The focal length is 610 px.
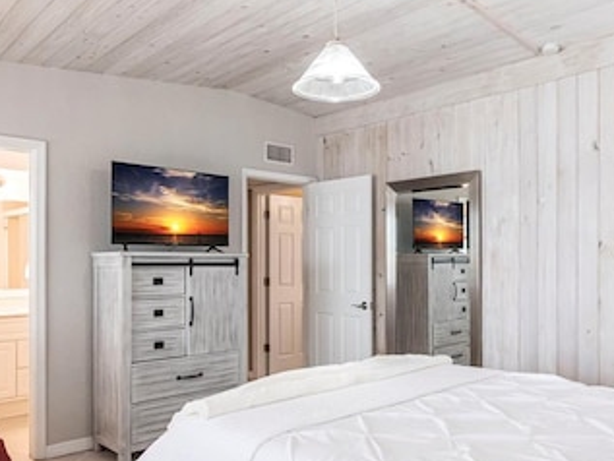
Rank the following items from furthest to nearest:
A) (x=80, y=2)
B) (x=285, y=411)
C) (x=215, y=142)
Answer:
(x=215, y=142), (x=80, y=2), (x=285, y=411)

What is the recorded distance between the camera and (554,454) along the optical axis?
5.40 feet

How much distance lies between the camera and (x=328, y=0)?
123 inches

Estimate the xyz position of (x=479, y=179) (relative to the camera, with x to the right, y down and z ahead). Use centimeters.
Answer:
(119, -35, 422)

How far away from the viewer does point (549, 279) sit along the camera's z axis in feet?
12.6

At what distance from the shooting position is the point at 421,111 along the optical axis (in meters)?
4.65

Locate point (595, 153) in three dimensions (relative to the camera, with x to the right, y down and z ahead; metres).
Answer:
(1.72, -0.45, 3.64)

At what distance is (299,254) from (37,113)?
11.2ft

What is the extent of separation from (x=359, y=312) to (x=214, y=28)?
238 centimetres

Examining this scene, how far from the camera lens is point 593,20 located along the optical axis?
3.38 metres

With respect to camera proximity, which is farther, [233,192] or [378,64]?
[233,192]

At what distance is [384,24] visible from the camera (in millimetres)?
3440

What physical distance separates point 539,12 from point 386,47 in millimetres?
892

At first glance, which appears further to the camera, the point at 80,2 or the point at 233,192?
the point at 233,192

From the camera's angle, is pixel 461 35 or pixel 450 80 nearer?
pixel 461 35

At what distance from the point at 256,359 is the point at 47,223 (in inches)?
120

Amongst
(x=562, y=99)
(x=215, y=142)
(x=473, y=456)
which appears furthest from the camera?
(x=215, y=142)

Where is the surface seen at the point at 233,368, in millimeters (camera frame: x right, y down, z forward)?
(-533, 1013, 4414)

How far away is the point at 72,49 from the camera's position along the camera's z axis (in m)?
3.85

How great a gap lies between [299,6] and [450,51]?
1.14m

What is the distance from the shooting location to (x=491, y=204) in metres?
4.15

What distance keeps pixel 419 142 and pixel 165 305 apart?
2.21 meters

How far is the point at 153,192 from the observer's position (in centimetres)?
438
